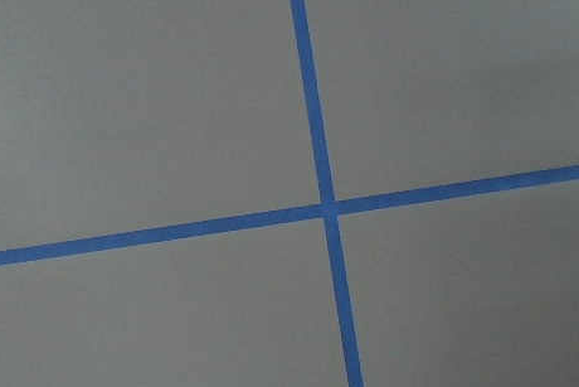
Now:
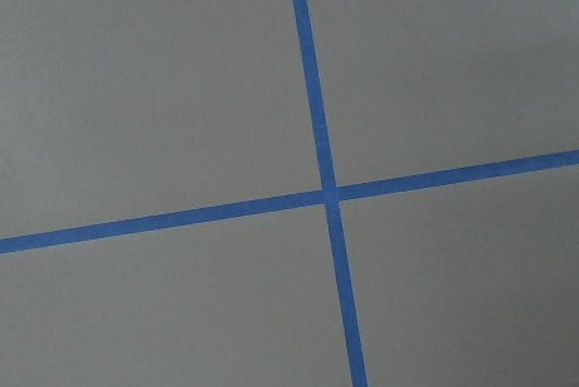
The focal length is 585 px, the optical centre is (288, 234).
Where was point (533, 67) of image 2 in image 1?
[529, 84]
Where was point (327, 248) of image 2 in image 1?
[326, 262]
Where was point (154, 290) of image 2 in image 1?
[153, 302]
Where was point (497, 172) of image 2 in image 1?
[494, 187]
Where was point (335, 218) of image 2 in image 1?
[334, 232]
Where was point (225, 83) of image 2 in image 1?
[226, 98]
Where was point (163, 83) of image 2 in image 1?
[163, 97]
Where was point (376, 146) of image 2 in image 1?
[375, 161]
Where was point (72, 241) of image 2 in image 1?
[72, 253]
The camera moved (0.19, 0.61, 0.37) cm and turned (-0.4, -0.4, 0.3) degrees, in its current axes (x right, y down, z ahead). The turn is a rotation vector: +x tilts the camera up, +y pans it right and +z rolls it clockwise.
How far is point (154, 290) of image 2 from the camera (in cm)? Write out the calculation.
In image 1: (153, 302)
Lens distortion: small
Corrected for the turn = (153, 302) rotated by (0.4, 0.4, -0.3) degrees = (158, 298)
Parallax in y = 298 - 290 = 8 px, too small to triangulate
Estimated depth ~ 41.1 cm
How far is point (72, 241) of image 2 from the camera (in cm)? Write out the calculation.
In image 1: (72, 253)
Lens distortion: small
Corrected for the turn = (72, 253) rotated by (0.4, 0.4, -0.3) degrees = (77, 250)
Parallax in y = 250 - 241 = 9 px, too small to triangulate
Estimated depth ~ 41.4 cm
